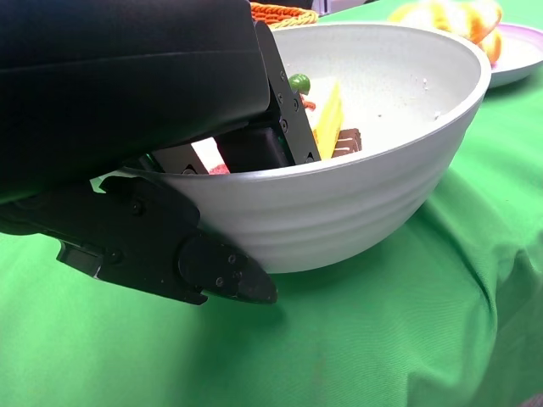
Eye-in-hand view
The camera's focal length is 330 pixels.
How far away does point (133, 368) sit from the point where this was shot in mm? Answer in JSON.
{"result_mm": 158}
How far away does point (453, 342) sit from the point where this was shot in mm? Answer in JSON.
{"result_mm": 151}
How far away does point (185, 69) sit from the point where this was shot in mm? Answer in JSON.
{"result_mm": 79}
How far away does point (155, 248) sit from the point where this was shot in mm? Answer in JSON.
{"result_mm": 102}
How far away does point (484, 191) sit from the point where this was shot in mm? Answer in JSON.
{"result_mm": 223}
How far away does point (113, 385) sit from the point where this was shot in mm? Answer in JSON.
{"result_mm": 153}
